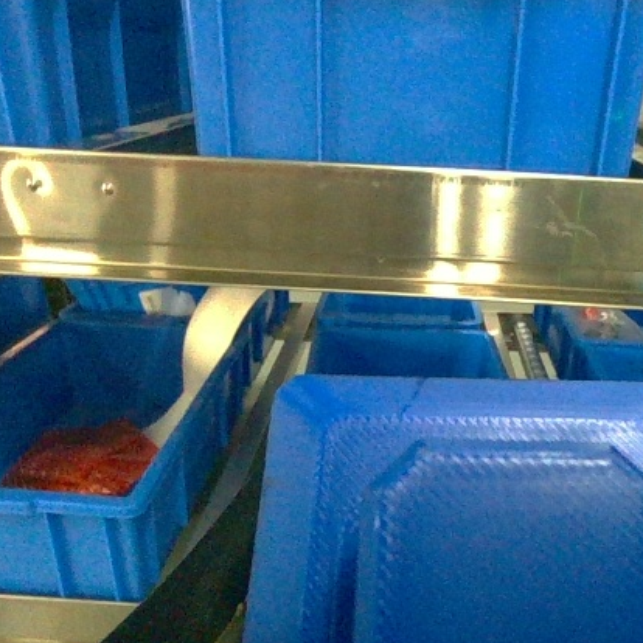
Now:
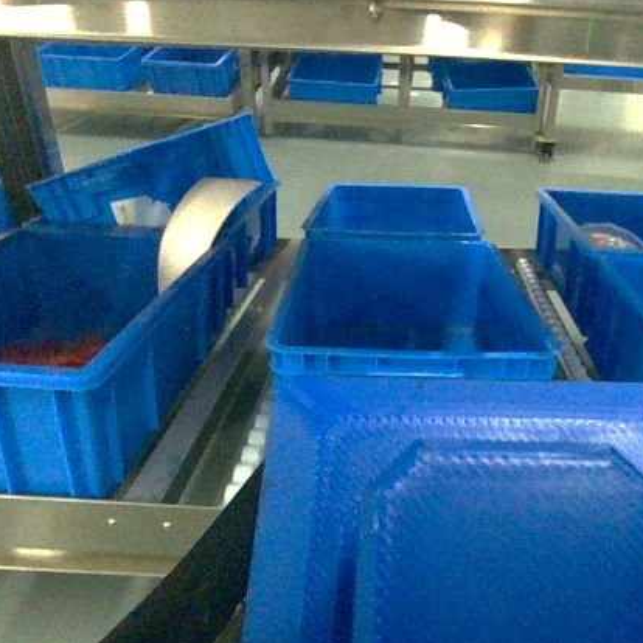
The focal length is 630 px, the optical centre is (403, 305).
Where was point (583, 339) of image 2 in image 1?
hidden
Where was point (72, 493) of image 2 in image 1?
[117, 598]
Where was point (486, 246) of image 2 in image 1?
[484, 336]
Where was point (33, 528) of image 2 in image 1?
[81, 627]
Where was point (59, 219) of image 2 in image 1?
[92, 307]
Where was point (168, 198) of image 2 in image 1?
[192, 289]
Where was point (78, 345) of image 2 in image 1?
[112, 433]
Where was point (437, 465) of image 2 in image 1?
moved
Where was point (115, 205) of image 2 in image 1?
[143, 295]
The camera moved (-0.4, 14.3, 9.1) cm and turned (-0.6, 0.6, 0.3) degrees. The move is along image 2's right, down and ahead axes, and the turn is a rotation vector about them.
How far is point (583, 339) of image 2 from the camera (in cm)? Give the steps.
Match in image 1: hidden, so can't triangulate
Depth ≈ 112.3 cm
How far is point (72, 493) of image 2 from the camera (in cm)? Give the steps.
Match in image 1: (117, 598)
Lens distortion: small
Without the rotation = (117, 598) rotated by (0.6, -0.6, -0.3) degrees = (112, 593)
Disparity in y = 593 - 493 = 100 px
Pixels from centre = 593 - 305 = 288 px
Depth = (focal length * move down - pixels from centre * move ahead) / disparity = (630 * 14.3 - 288 * 9.1) / 100 = (9009 - 2620.8) / 100 = 6388.2 / 100 = 63.9 cm
